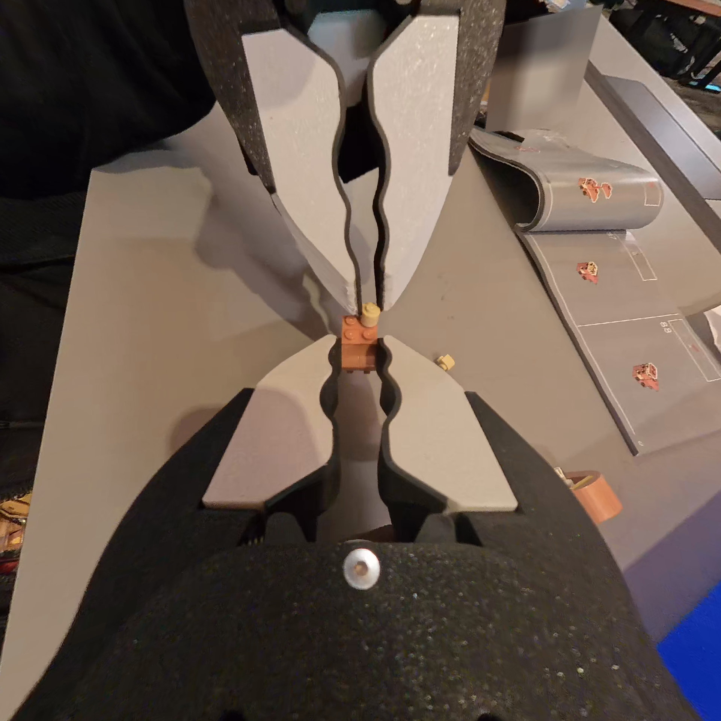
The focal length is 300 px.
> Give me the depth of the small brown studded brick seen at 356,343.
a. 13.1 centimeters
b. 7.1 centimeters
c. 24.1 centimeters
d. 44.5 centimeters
a
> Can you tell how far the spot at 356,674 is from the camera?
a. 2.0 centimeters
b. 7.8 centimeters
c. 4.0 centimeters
c
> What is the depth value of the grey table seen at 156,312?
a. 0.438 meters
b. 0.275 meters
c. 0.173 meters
c
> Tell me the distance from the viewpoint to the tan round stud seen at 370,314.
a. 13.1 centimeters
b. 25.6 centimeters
a
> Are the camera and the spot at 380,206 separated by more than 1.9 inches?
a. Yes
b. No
a
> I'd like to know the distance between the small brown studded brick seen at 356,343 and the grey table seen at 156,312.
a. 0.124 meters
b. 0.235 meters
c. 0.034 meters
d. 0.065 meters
a
